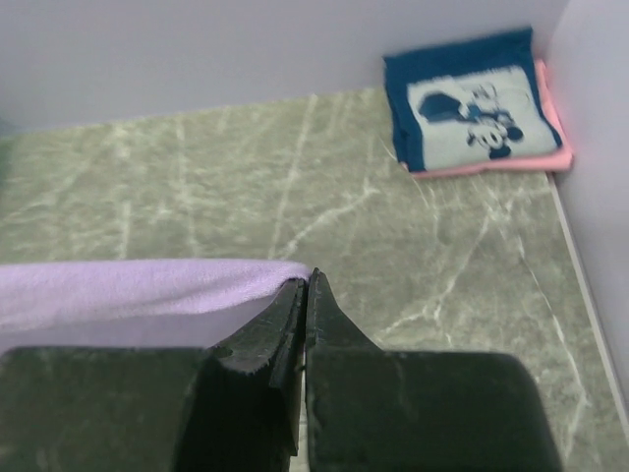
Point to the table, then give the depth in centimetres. 197,177, 62.2 cm
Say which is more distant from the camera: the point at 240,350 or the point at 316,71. The point at 316,71
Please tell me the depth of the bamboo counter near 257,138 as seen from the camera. No bamboo counter in view, so I can't say.
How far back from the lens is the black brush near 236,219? There isn't a black brush in this view.
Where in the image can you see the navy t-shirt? 472,98
